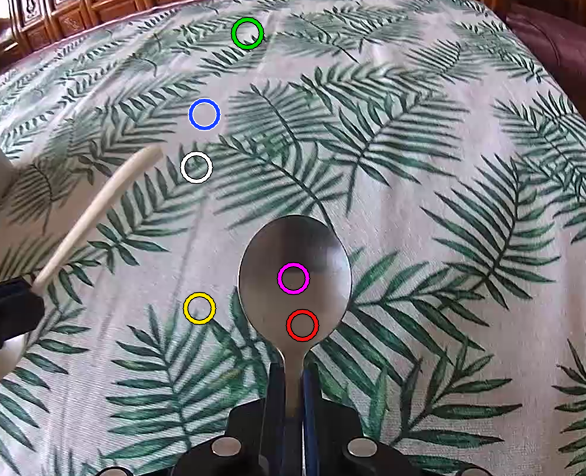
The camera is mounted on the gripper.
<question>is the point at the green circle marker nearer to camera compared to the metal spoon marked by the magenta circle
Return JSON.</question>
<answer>{"value": false}</answer>
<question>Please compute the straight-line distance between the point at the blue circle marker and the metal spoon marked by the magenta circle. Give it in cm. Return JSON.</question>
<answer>{"value_cm": 19.3}</answer>
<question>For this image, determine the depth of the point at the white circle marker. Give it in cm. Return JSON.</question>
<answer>{"value_cm": 23.2}</answer>
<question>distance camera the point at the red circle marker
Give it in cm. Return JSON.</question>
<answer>{"value_cm": 13.2}</answer>
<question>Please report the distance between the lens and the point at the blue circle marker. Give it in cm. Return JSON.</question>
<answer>{"value_cm": 27.4}</answer>
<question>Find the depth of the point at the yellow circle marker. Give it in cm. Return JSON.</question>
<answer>{"value_cm": 16.7}</answer>
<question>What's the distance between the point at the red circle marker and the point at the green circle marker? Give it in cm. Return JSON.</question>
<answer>{"value_cm": 37.8}</answer>
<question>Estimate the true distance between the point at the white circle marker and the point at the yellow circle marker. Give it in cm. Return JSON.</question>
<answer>{"value_cm": 10.5}</answer>
